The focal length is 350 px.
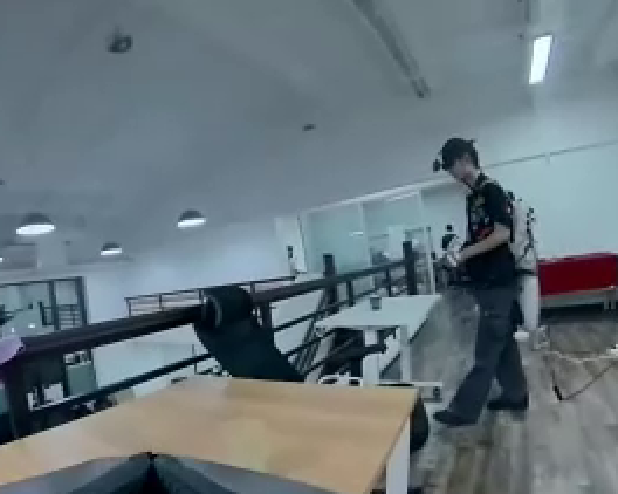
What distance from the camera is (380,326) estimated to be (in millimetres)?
2073

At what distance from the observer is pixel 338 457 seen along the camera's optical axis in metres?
0.628

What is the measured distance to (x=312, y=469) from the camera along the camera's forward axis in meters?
0.586

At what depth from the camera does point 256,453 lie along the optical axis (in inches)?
25.54

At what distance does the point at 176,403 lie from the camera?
37.17 inches

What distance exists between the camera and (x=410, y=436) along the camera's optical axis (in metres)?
1.097

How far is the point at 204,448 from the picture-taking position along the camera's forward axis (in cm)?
66.2

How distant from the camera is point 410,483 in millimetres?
1705

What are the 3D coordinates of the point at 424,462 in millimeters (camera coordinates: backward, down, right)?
(-1915, 1176, 738)

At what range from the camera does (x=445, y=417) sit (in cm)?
248.0
